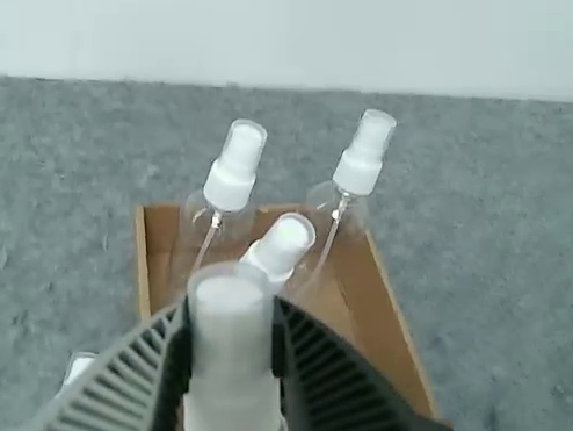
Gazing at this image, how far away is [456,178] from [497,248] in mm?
91

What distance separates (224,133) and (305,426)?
42.5cm

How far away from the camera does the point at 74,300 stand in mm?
335

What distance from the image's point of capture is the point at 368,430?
0.283ft

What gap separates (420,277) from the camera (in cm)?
43.4

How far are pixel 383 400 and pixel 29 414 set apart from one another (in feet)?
0.844

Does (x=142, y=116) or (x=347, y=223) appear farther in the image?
(x=142, y=116)

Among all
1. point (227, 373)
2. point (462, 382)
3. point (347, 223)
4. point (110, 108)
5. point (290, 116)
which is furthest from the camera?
point (290, 116)

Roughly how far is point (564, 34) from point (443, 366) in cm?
46.5

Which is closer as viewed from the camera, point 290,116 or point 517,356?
point 517,356

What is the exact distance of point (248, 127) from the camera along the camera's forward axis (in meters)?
0.254

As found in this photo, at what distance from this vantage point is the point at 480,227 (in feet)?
1.635

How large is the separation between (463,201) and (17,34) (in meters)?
0.429

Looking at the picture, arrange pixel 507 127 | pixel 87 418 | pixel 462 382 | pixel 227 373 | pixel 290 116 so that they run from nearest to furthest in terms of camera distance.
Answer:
pixel 87 418 → pixel 227 373 → pixel 462 382 → pixel 290 116 → pixel 507 127

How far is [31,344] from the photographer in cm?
30.7

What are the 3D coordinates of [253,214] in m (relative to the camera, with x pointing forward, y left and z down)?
(0.293, 0.019, -0.001)

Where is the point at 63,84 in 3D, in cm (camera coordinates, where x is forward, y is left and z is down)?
(47.8, 20.4, -12.0)

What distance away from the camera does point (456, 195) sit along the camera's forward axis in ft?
1.713

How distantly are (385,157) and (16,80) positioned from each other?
35.3cm

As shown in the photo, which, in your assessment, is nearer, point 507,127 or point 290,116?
point 290,116

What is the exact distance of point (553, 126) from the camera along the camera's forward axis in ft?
2.179

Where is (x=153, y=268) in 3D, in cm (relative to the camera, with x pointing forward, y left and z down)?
(35.9, 9.2, 3.7)

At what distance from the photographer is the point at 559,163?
0.610m
